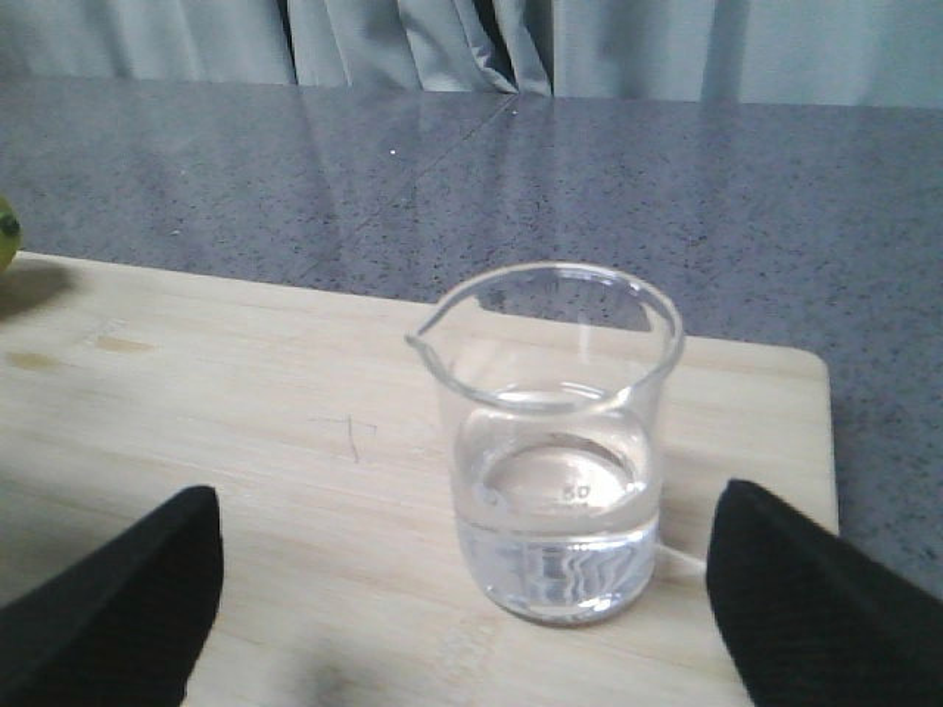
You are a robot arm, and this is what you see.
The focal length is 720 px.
[INFO] fingertips → the lemon at (11,236) (cm): 24
